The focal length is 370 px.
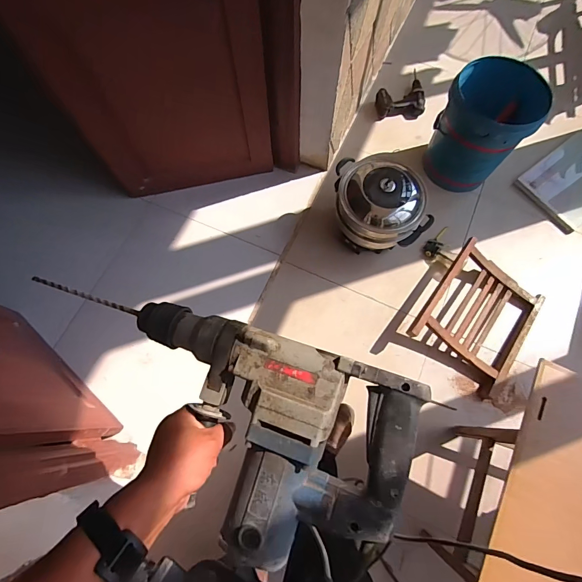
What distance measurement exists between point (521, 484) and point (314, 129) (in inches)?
45.64

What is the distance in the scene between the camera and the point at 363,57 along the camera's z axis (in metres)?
1.288

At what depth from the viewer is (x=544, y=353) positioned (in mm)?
1262

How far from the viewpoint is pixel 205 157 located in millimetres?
1329

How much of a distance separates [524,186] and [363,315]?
845 mm

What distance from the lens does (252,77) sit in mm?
1065

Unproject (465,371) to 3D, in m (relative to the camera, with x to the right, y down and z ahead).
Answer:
(0.571, 0.263, 1.206)

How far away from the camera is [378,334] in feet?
4.100

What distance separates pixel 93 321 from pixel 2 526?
0.783 m

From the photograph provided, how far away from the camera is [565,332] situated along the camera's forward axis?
1.284 meters

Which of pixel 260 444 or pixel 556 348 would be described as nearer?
pixel 260 444

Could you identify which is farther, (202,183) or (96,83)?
(202,183)

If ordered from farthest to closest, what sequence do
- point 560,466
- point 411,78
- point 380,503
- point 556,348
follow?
point 411,78 > point 556,348 > point 560,466 > point 380,503

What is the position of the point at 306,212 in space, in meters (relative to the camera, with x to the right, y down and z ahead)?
(0.060, -0.302, 1.410)

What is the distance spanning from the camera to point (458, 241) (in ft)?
4.658

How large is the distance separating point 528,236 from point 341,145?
825 millimetres

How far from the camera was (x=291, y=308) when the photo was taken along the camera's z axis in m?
1.327

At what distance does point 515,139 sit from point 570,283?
58.0cm

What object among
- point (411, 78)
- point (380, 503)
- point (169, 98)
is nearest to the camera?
point (380, 503)

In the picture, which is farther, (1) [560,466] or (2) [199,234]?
(2) [199,234]

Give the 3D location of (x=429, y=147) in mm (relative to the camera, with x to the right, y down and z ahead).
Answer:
(538, -556, 1424)

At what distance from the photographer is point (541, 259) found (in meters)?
1.396

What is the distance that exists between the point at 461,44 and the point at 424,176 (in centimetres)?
74.7
